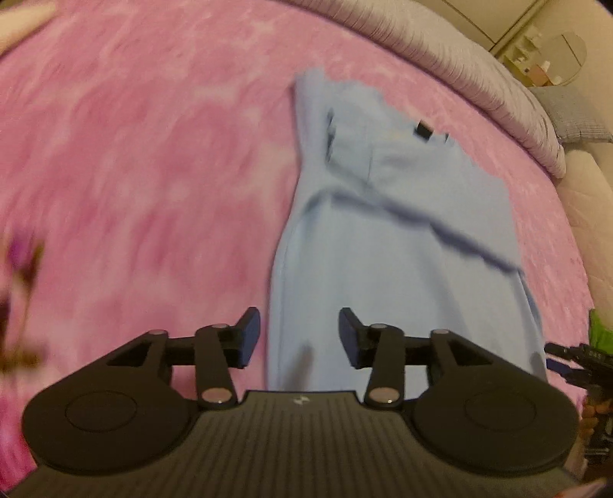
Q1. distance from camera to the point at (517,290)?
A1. 13.3 inches

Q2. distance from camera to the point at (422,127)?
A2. 16.7 inches

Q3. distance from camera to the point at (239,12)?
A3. 16.3 inches

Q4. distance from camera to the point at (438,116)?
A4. 20.6 inches

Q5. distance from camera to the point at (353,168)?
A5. 10.7 inches

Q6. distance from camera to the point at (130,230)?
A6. 7.1 inches

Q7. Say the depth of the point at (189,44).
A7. 12.3 inches

